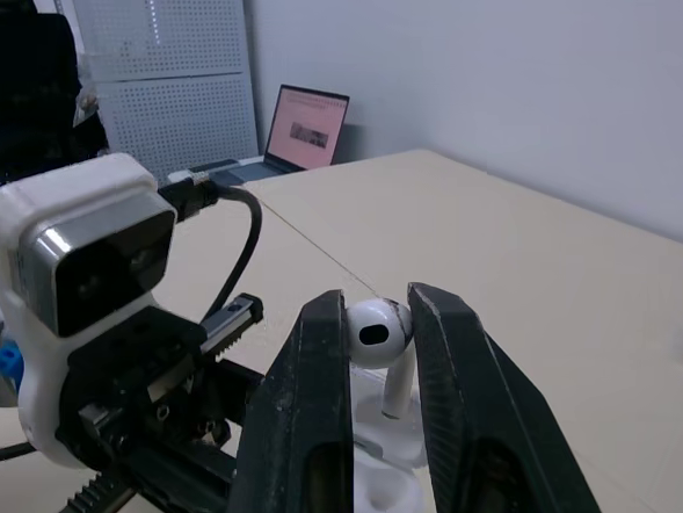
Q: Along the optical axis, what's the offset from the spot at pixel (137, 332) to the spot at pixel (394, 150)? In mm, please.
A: 844 millimetres farther.
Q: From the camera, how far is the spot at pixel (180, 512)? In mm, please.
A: Estimated at 125 millimetres.
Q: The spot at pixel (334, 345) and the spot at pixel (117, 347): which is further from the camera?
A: The spot at pixel (117, 347) is the more distant one.
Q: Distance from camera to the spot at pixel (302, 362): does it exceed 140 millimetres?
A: no
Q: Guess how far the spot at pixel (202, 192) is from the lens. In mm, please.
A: About 179 millimetres.
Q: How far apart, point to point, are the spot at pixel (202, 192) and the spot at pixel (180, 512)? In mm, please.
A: Approximately 112 millimetres.
